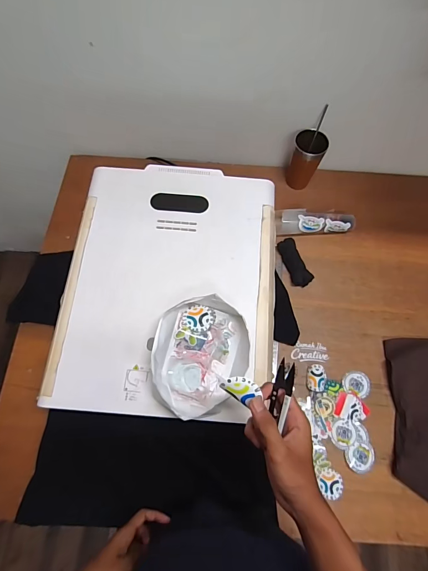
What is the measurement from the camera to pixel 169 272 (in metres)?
0.636

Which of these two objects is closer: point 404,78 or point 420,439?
point 420,439

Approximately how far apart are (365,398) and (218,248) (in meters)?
0.475

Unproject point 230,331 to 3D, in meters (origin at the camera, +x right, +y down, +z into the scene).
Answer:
(0.031, 0.084, 0.588)

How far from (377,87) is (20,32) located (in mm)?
1593

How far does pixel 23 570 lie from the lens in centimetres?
120.7

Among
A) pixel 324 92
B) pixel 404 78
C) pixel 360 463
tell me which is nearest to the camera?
pixel 360 463

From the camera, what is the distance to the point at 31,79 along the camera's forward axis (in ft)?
5.219

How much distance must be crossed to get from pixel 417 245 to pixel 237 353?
2.033ft

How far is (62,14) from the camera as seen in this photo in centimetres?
139.5

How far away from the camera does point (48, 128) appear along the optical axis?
1.722 meters

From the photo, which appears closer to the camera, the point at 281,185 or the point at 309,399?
the point at 309,399

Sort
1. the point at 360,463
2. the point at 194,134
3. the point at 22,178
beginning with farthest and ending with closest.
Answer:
the point at 22,178 → the point at 194,134 → the point at 360,463

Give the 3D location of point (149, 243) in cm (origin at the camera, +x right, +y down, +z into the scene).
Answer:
(-13.2, -8.6, 65.7)

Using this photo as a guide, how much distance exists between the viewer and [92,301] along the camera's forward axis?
0.606 meters

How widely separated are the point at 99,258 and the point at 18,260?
134.3 centimetres

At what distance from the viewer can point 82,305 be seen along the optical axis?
1.979 ft

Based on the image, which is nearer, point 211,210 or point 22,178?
point 211,210

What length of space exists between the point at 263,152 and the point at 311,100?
0.604ft

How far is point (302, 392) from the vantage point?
0.722 m

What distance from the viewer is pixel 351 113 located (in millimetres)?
861

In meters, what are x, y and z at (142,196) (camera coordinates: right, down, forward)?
(-0.154, -0.191, 0.689)

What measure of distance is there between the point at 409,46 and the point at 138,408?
95.6 centimetres
